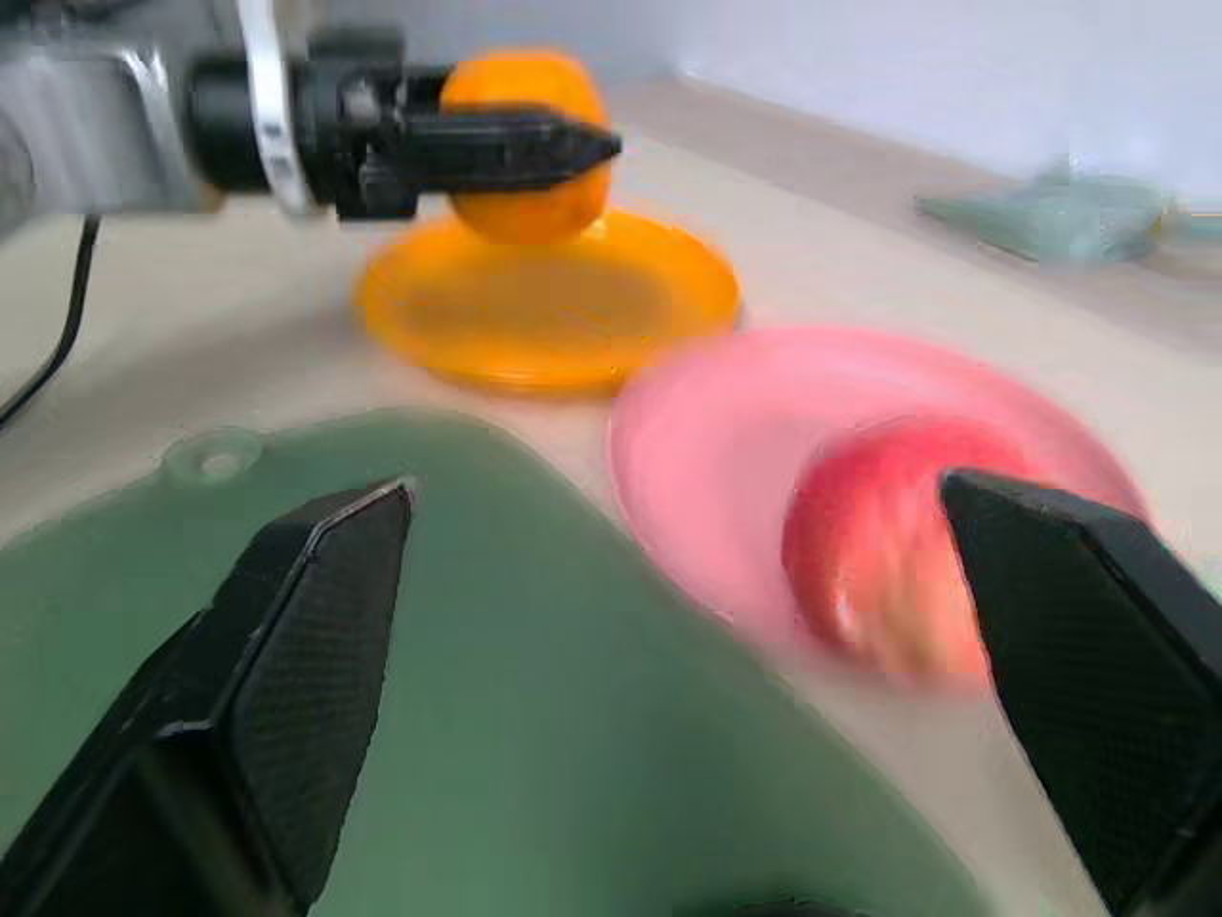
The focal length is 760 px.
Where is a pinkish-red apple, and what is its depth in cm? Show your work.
Position in the image: (867, 549)
Edge pixels: (869, 666), (934, 416)
Size in pixels = √((934 - 869)² + (666 - 416)²) = 258 px
Real size ≈ 7.7 cm
Depth = focal length × real size / size in pixels = 760 × 7.7 / 258 = 22.7 cm
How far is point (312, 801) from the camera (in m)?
0.07
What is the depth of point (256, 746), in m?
0.06
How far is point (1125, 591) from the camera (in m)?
0.07
